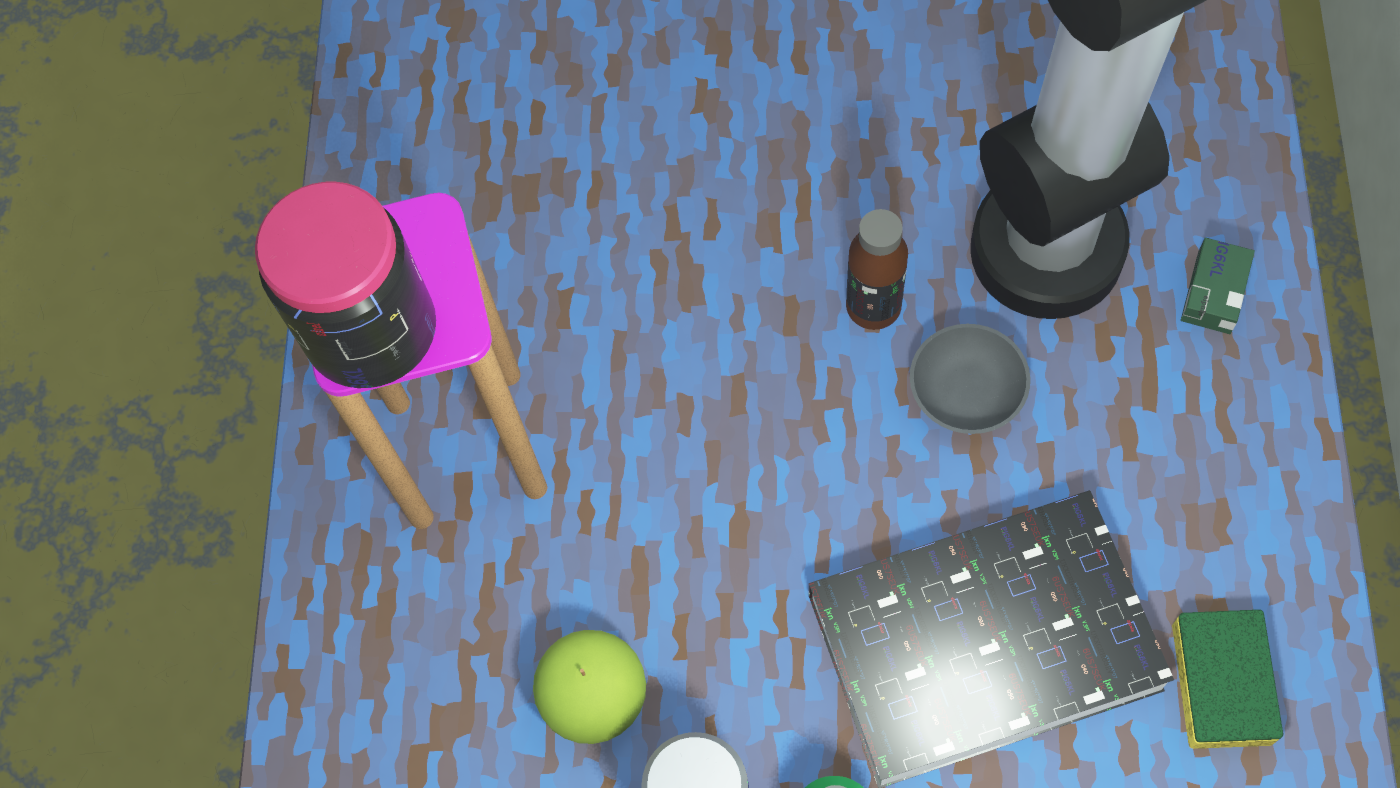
If I drew a straight line from the jar at (x=345, y=284) to the book at (x=987, y=638), how long would it be? Give it in centimetres. Digits only.
=> 52
How far does the camera sit from the jar at (x=345, y=284)? Give it in centimetres. Digits only.
=> 92
What depth does the camera see the bottle at (x=876, y=271) at? Give it in centimetres. Digits only.
=> 123
